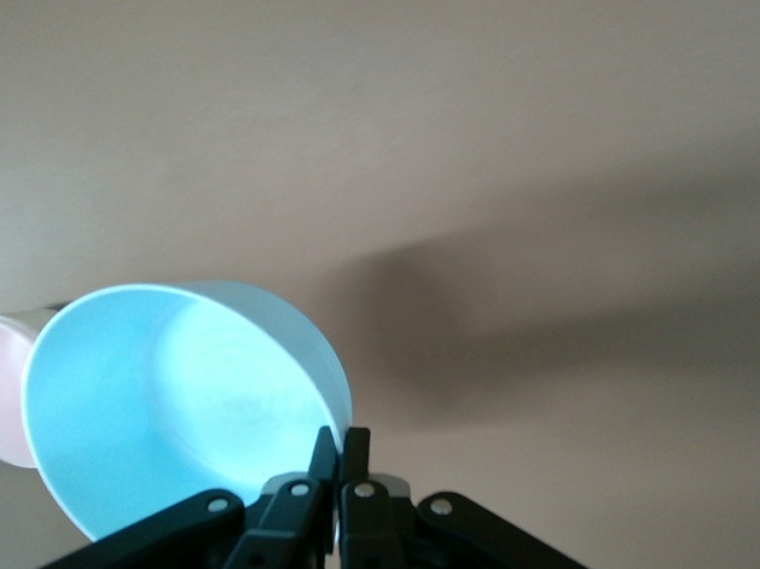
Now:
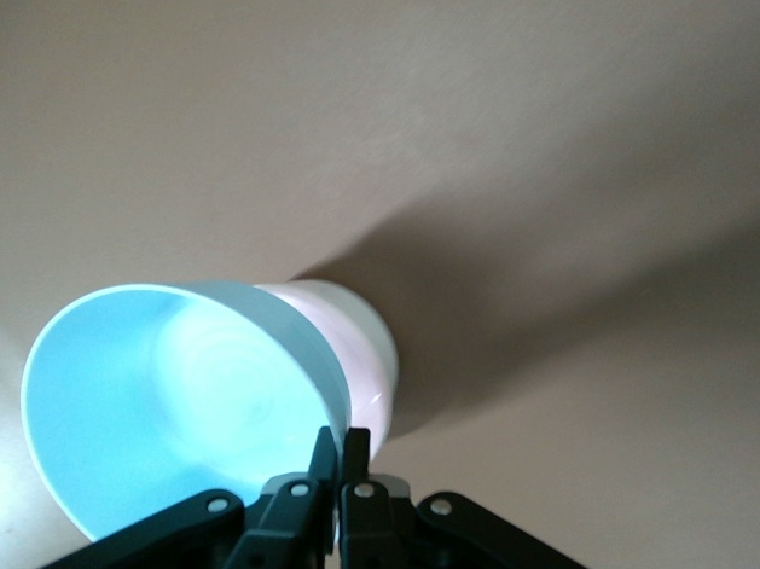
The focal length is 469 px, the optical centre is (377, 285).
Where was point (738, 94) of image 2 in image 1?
[329, 311]
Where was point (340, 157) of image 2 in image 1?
[99, 240]
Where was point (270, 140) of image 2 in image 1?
[51, 205]
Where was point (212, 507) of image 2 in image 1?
on the gripper
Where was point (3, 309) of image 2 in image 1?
out of view
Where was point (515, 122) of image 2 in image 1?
[213, 270]
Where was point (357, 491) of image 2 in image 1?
on the gripper
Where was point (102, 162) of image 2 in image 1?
out of view
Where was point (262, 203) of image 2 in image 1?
[37, 246]
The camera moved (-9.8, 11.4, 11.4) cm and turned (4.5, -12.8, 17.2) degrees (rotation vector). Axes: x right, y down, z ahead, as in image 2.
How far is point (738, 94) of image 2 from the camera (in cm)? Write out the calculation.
In image 1: (329, 311)
Lens distortion: small
Without the rotation = (329, 311) rotated by (-4.5, 12.8, -17.2) degrees = (448, 345)
Parallax in x = 448 - 738 = -290 px
Pixels from centre = 448 - 377 = 71 px
Depth = (focal length · move right - pixels from centre · move ahead) / parallax = (469 · (-9.8) - 71 · 11.4) / (-290) = (-4596.2 - 809.4) / (-290) = -5405.6 / (-290) = 18.6 cm
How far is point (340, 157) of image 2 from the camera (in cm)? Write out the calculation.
In image 1: (99, 240)
Lens distortion: small
Without the rotation = (99, 240) rotated by (-4.5, 12.8, -17.2) degrees = (229, 341)
Parallax in y = 341 - 157 = 184 px
Pixels from centre = 341 - 285 = 56 px
Depth = (focal length · move down - pixels from centre · move ahead) / parallax = (469 · 11.4 - 56 · 11.4) / 184 = (5346.6 - 638.4) / 184 = 4708.2 / 184 = 25.6 cm
